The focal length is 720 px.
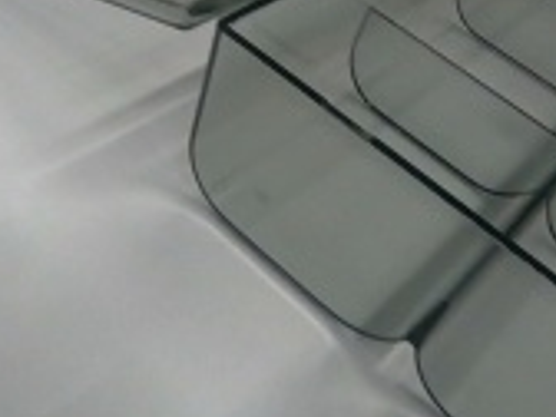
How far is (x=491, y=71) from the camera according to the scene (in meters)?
0.220

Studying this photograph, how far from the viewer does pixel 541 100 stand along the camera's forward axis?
21.7 centimetres

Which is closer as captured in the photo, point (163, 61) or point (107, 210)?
point (107, 210)

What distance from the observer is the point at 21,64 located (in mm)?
170

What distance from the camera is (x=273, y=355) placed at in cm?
14.0

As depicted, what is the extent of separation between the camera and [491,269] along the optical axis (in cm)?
11.6

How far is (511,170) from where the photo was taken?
19.3cm

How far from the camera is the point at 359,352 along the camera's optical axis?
0.146 metres

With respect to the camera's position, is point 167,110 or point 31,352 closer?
point 31,352

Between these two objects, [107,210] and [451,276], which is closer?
[451,276]

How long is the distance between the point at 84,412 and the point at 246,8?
0.078 m

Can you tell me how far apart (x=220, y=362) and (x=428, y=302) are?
0.130 ft

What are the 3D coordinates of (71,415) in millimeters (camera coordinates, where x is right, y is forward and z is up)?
(-36, 121, -36)

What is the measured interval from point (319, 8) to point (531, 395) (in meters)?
0.087

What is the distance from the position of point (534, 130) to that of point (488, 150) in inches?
0.79

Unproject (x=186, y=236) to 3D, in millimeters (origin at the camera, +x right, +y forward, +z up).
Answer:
(-20, 152, -6)

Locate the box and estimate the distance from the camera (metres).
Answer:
(517, 210), 0.182 metres

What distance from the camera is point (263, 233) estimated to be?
0.490 feet
